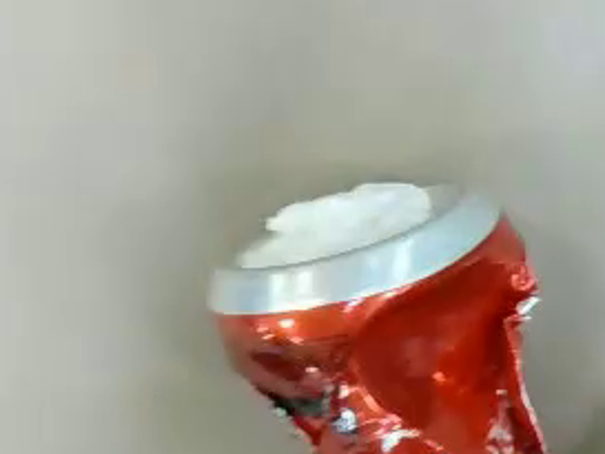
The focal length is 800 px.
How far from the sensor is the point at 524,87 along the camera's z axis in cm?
15.4

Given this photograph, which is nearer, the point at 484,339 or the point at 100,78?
the point at 484,339

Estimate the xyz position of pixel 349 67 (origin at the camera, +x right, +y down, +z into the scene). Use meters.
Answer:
(0.009, -0.031, 0.156)

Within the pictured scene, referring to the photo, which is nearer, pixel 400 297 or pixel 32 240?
pixel 400 297

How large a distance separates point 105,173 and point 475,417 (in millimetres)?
90

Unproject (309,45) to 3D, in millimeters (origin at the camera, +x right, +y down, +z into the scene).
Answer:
(1, -36, 156)

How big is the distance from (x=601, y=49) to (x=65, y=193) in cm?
11.5

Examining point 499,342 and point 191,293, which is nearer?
point 499,342

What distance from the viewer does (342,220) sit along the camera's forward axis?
13.1 cm

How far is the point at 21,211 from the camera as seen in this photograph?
169 millimetres

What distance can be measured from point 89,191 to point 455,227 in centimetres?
8.3

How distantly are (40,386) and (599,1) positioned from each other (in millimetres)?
148

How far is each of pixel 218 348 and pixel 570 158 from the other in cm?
8.5

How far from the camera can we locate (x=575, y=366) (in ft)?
0.544

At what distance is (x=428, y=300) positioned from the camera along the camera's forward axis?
0.121 m

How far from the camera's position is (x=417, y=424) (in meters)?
0.128

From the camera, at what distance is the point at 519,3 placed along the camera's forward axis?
0.151m

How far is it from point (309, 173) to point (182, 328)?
0.143 ft

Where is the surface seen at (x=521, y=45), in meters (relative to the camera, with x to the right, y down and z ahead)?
(0.043, -0.036, 0.152)

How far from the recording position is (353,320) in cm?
11.7

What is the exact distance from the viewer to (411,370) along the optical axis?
126 mm
